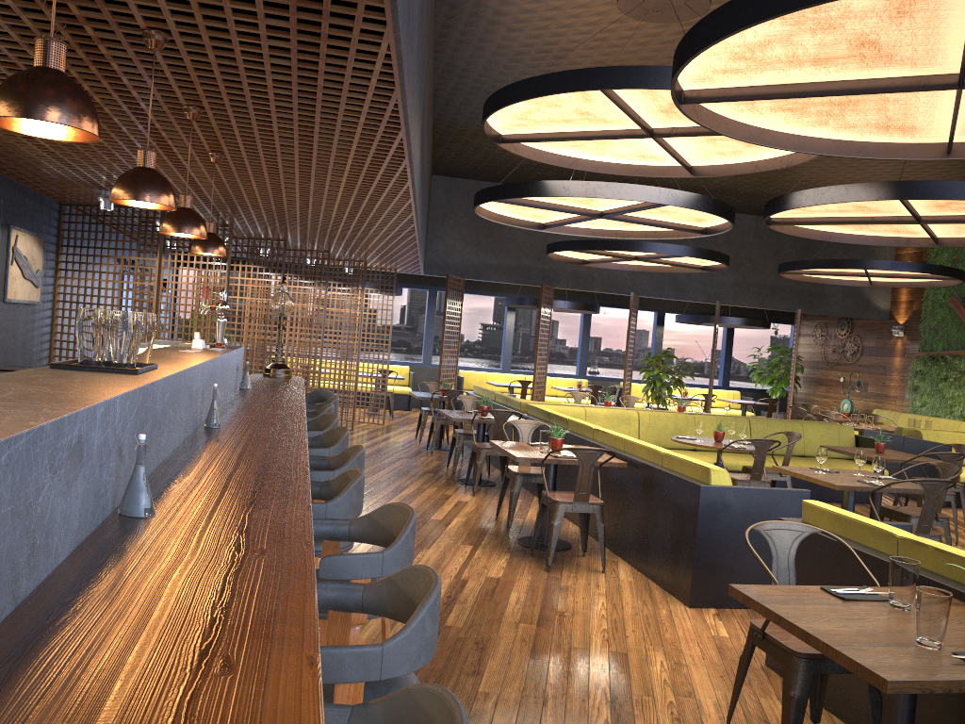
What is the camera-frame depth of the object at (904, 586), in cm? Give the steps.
Opposite edges: (905, 557), (898, 608)
Real span parallel to the image plane ≈ 18.8 cm
Span in pixels = √((905 − 898)² + (608 − 557)²) = 51 px
Focal length ≈ 840 px
Depth = focal length × real span / span in pixels = 840 × 18.8 / 51 = 309.6 cm
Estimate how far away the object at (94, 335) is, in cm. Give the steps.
Opposite edges: (93, 307), (92, 364)
Real span parallel to the image plane ≈ 19.2 cm
Span in pixels = √((93 − 92)² + (364 − 307)²) = 57 px
Depth = focal length × real span / span in pixels = 840 × 19.2 / 57 = 282.9 cm
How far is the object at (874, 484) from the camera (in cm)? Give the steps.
Opposite edges: (857, 479), (887, 485)
Real span parallel to the image plane ≈ 23.3 cm
Span in pixels = √((887 − 857)² + (485 − 479)²) = 31 px
Depth = focal length × real span / span in pixels = 840 × 23.3 / 31 = 631.4 cm
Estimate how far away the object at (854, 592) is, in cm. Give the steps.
Opposite edges: (821, 589), (888, 591)
Real span parallel to the image plane ≈ 25.6 cm
Span in pixels = √((888 − 821)² + (591 − 589)²) = 67 px
Depth = focal length × real span / span in pixels = 840 × 25.6 / 67 = 321.0 cm
